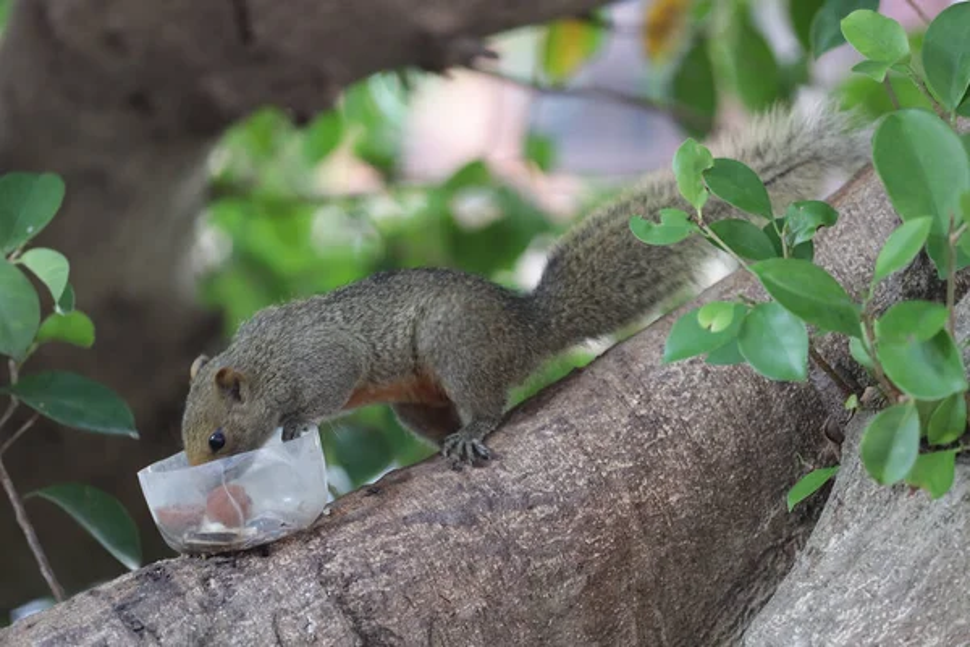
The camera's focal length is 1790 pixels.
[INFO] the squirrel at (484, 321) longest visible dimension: 387 mm.
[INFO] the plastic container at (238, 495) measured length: 74 mm.
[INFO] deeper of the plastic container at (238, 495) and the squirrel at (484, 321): The squirrel.
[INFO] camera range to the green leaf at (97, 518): 848 mm.
